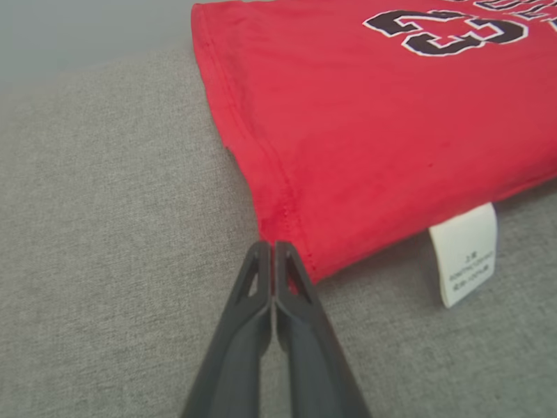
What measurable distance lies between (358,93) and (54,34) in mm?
541

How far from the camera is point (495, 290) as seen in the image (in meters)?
0.135

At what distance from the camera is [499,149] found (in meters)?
0.138

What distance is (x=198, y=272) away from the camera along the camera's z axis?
15.1 centimetres

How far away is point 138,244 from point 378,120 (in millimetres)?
132

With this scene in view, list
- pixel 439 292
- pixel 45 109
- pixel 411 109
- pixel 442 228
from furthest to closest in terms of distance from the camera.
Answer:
pixel 45 109, pixel 411 109, pixel 439 292, pixel 442 228

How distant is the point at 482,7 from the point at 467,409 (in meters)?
0.281

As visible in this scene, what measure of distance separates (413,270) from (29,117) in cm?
28.3

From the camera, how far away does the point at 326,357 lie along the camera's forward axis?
6.4 cm

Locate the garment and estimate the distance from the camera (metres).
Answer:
(391, 120), 0.168 metres

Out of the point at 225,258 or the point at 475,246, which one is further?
the point at 225,258

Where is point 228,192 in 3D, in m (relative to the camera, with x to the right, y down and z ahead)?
(-0.026, -0.009, 0.177)

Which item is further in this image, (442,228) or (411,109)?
(411,109)

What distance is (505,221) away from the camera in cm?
15.2

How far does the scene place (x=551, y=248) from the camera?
0.143 metres

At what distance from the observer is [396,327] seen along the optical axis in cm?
13.0

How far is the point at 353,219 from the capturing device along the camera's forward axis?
128 mm

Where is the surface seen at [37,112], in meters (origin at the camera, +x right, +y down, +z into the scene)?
(-0.183, -0.073, 0.258)
